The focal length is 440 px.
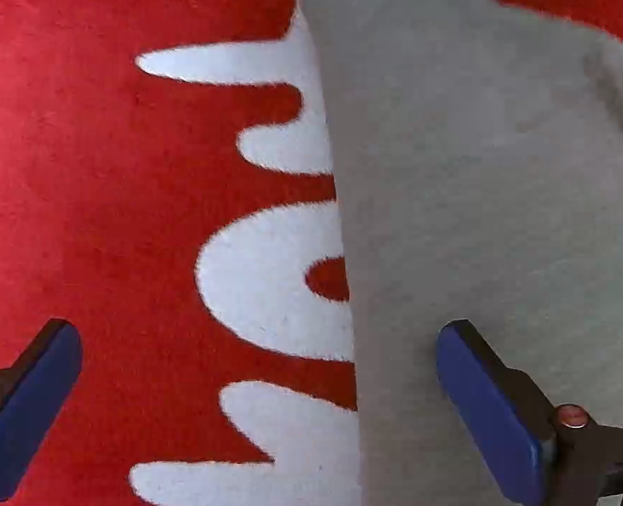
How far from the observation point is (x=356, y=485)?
155 millimetres

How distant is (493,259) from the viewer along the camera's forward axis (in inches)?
4.74

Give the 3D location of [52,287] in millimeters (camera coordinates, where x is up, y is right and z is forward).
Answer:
(-18, -109, 163)

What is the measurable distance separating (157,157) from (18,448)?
13.6 cm

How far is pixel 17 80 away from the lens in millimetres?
182

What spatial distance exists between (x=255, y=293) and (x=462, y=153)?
90 mm

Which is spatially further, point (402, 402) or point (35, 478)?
point (35, 478)

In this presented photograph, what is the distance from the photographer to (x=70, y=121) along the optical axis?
0.179m

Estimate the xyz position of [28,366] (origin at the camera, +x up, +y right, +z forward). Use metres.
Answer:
(-0.028, -0.062, 0.082)

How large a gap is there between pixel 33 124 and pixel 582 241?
0.783ft

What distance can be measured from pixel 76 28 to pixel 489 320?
0.230 meters

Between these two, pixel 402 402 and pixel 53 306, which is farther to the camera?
pixel 53 306

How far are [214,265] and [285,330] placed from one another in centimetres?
3.7

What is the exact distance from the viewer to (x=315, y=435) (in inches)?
6.22

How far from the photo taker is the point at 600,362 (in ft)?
0.378

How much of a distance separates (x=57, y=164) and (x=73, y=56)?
0.062 metres

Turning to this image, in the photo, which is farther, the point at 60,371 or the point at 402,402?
the point at 402,402

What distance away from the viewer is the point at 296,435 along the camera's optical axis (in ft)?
0.517

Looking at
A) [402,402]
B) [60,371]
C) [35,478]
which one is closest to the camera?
[60,371]

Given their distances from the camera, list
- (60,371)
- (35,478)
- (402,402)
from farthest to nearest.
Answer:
(35,478) → (402,402) → (60,371)

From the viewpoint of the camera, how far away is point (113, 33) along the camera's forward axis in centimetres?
18.8

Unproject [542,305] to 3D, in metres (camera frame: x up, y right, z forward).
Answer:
(-0.017, 0.069, 0.118)

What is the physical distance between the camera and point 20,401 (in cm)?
7.5
